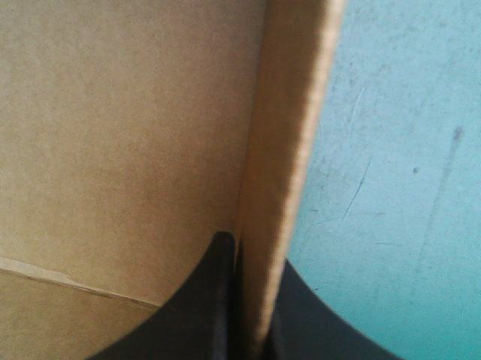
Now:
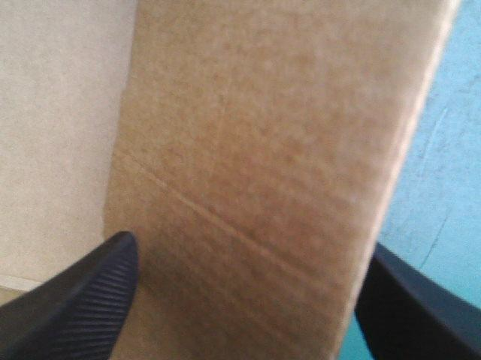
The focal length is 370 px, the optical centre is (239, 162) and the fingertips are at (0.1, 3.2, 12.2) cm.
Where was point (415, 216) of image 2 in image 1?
[347, 162]
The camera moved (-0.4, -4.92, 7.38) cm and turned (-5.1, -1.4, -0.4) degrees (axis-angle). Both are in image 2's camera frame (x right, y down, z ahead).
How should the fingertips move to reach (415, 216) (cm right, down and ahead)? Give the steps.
Same point in image 1: (347, 162)
Lens distortion: small
Without the rotation = (347, 162) rotated by (5.1, 1.4, 0.4) degrees = (357, 130)
Disparity in y = 130 - 216 = -86 px
Pixels from centre = 130 - 162 = -32 px
Depth = (focal length * move down - pixels from centre * move ahead) / disparity = (370 * (-4.92) - (-32) * 7.38) / (-86) = (-1820.4 - (-236.16)) / (-86) = -1584.24 / (-86) = 18.4 cm
Right of the camera = (x - centre x) * depth / focal length = (415 - 239) * 18.4 / 370 = 8.8 cm
Down from the camera = (y - centre y) * depth / focal length = (216 - 162) * 18.4 / 370 = 2.7 cm
From the fingertips = (right, down, depth) - fingertips = (8.8, 2.7, 18.4) - (0.1, 3.2, 12.2) = (8.7, -0.5, 6.2) cm
Would closing now pinch that exact spot? no
